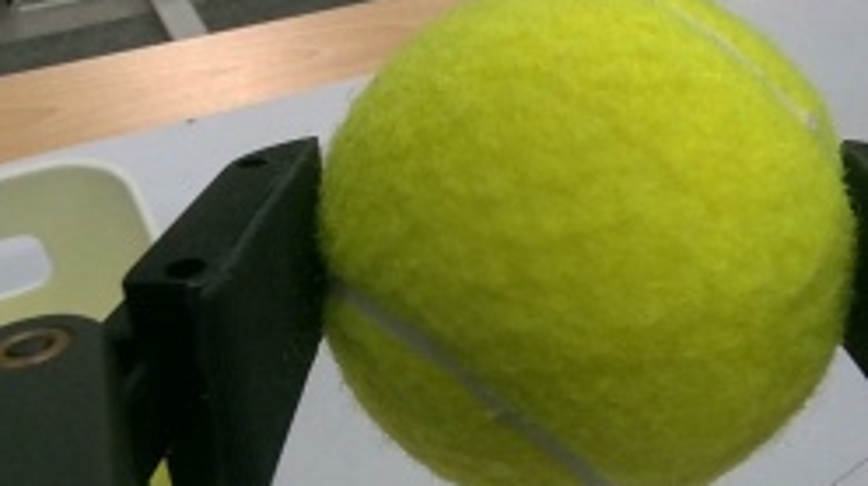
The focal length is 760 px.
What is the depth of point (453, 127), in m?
0.083
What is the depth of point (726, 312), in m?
0.079
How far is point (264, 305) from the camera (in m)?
0.084
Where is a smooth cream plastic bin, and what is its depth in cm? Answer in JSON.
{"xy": [47, 239], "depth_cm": 22.4}
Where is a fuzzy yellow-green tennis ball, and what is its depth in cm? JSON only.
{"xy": [586, 218], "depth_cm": 7.8}
